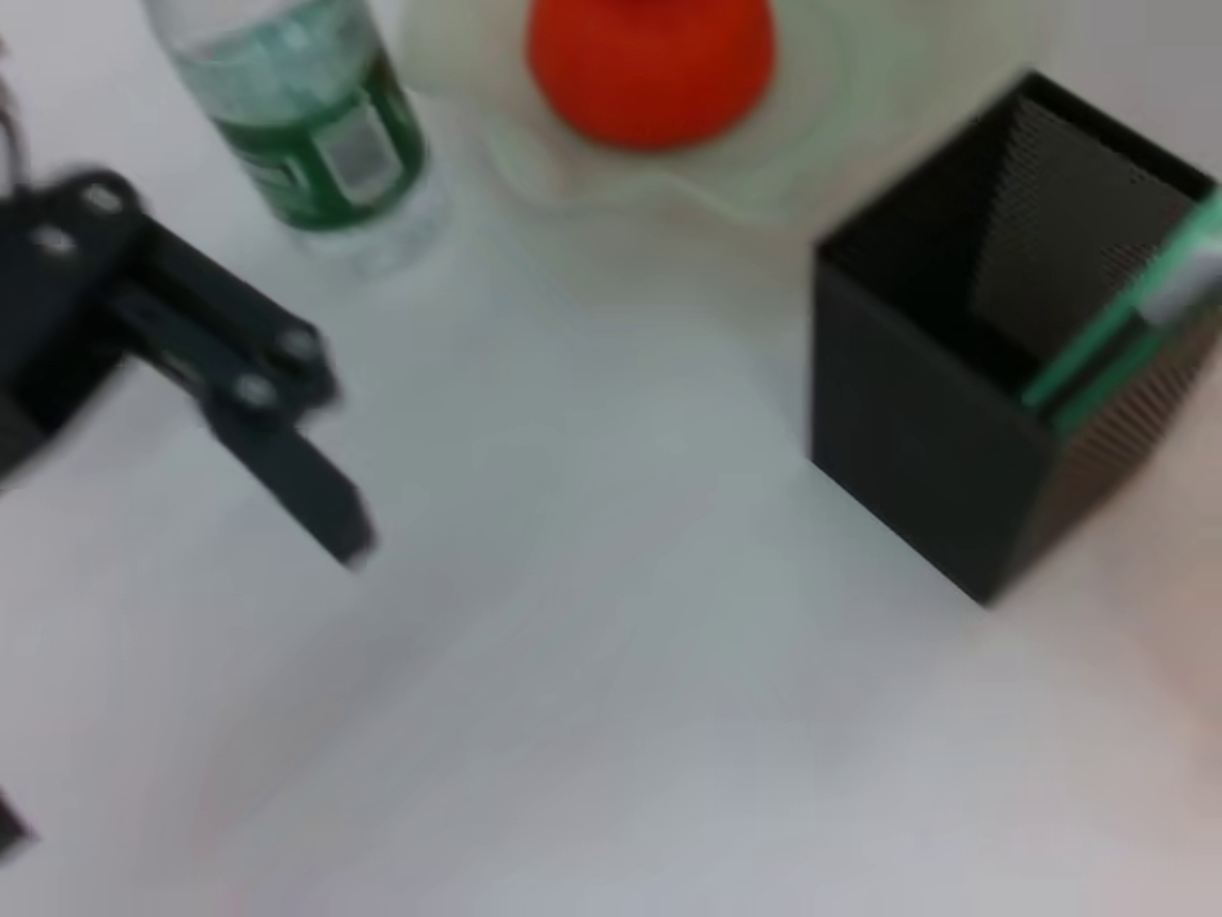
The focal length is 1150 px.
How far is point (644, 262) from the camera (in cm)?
39.9
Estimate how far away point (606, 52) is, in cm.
38.7
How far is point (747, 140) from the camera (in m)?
0.41
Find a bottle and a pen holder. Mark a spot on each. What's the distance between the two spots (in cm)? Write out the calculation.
Bottle: pixel (294, 81), depth: about 33.4 cm
Pen holder: pixel (951, 287), depth: about 33.4 cm
Difference across the image: about 19.8 cm
Depth difference = 33.4 - 33.4 = 0.0 cm
Total distance = sqrt(difference across the image^2 + depth difference^2) = sqrt(19.8^2 + 0.0^2) = 19.8 cm
